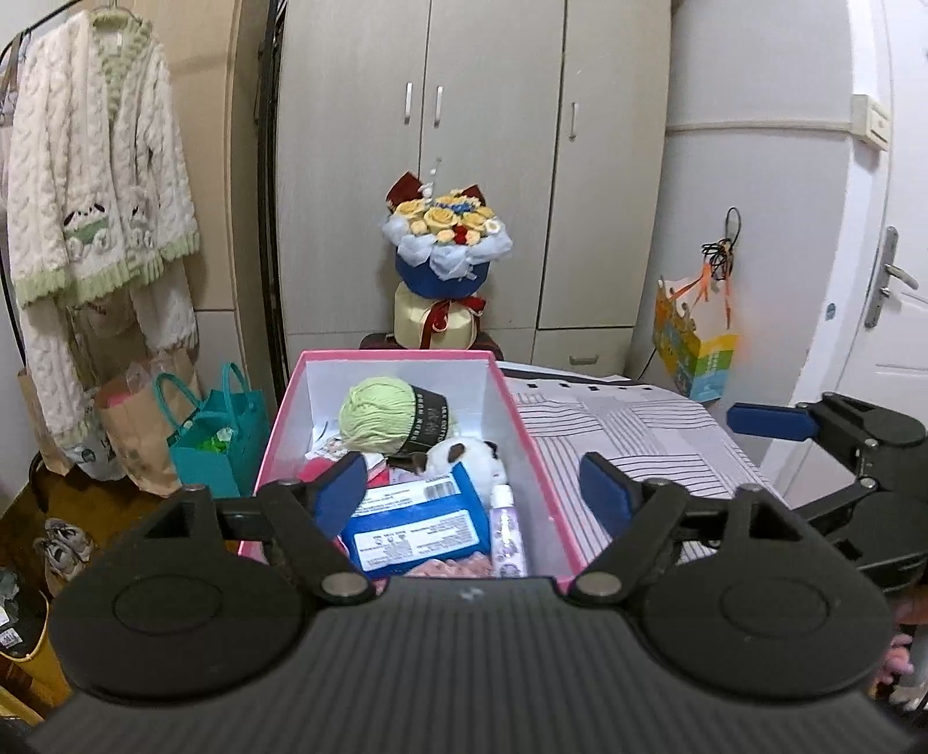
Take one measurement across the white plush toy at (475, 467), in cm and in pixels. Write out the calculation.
True span ≈ 7.3 cm
Edges: (435, 445), (504, 483)
Span in pixels = sqrt((504 - 435)^2 + (483 - 445)^2) = 79 px
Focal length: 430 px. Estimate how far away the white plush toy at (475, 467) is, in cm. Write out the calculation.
Depth = focal length * true span / span in pixels = 430 * 7.3 / 79 = 39.7 cm
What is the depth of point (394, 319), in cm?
109.2
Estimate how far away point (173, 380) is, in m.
0.966
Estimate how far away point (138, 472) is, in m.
0.896
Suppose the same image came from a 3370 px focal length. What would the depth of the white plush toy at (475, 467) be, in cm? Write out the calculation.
Depth = focal length * true span / span in pixels = 3370 * 7.3 / 79 = 311.4 cm
